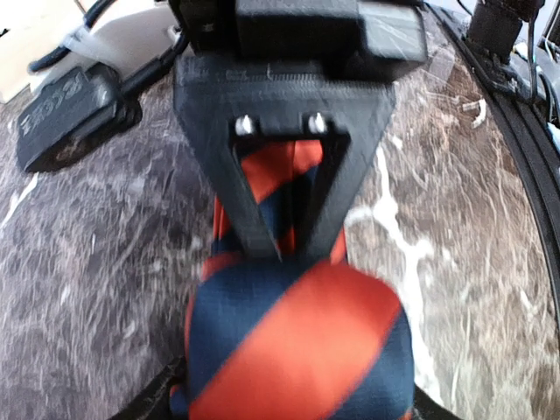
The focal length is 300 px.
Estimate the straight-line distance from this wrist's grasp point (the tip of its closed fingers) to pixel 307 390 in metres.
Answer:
0.042

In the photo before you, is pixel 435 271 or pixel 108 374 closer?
pixel 108 374

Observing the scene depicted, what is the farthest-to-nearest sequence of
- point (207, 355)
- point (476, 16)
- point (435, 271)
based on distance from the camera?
point (476, 16) > point (435, 271) > point (207, 355)

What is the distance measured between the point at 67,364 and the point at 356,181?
138 millimetres

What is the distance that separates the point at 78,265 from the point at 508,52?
17.53 inches

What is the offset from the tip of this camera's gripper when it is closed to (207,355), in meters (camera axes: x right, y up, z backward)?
(-0.017, 0.022, 0.031)

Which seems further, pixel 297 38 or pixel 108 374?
pixel 108 374

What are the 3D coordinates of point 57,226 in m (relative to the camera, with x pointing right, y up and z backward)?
(-0.119, -0.008, -0.137)

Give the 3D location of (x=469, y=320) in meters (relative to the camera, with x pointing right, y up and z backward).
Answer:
(0.091, -0.051, -0.112)

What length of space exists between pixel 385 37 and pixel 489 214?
14.0 centimetres

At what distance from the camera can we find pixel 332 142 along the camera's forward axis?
94mm

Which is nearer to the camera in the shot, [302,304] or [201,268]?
[302,304]

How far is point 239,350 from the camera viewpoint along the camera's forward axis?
0.194 feet

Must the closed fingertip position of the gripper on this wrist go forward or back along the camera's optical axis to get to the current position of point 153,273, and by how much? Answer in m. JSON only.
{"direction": "forward", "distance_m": 0.032}

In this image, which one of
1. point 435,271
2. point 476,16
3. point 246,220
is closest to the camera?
point 246,220

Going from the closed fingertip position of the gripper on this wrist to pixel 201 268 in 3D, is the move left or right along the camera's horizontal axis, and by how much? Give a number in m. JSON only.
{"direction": "left", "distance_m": 0.033}

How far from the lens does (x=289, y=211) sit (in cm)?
11.0

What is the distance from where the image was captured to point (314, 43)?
68mm

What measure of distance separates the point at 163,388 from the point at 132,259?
0.074 metres

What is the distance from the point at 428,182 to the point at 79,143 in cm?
17.4

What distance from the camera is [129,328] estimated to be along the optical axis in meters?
0.110

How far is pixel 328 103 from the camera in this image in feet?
0.260

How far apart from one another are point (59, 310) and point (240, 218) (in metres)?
0.103

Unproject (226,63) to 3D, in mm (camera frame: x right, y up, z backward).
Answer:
(-13, 41, -75)

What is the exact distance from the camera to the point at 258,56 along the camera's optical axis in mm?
75

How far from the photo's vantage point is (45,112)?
0.080 meters

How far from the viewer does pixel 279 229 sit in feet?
0.353
